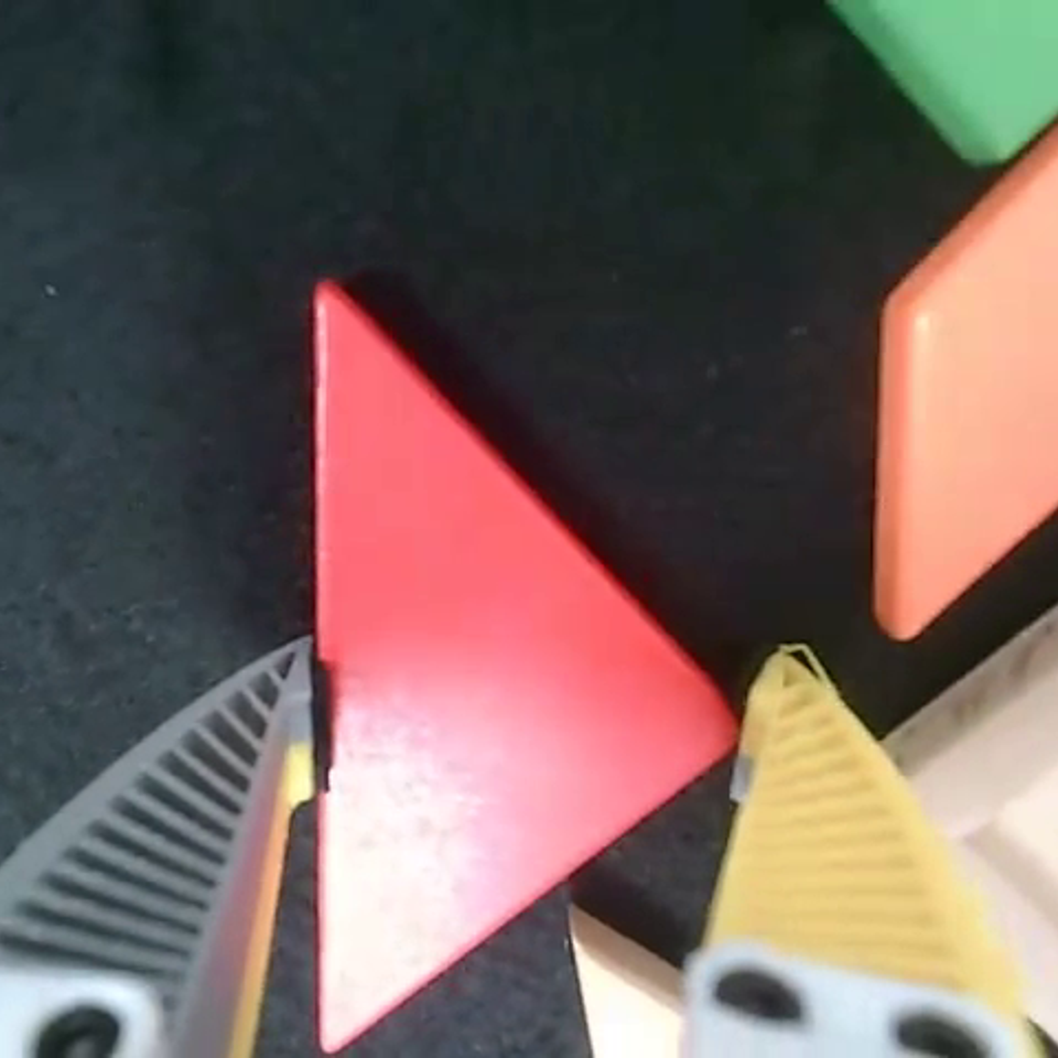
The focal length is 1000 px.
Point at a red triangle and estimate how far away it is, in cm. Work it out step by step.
Location: (470, 730)
Edges: (327, 666), (691, 662)
Size in pixels = sqrt((691 - 327)^2 + (666 - 662)^2) = 364 px
Real size: about 4.2 cm
Depth = focal length * real size / size in pixels = 1000 * 4.2 / 364 = 11.5 cm
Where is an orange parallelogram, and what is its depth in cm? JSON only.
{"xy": [1010, 419], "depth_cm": 9.8}
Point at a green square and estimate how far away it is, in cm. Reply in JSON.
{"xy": [1001, 67], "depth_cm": 8.7}
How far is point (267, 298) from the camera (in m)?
0.106
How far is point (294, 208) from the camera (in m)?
0.102
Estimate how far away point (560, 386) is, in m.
0.107
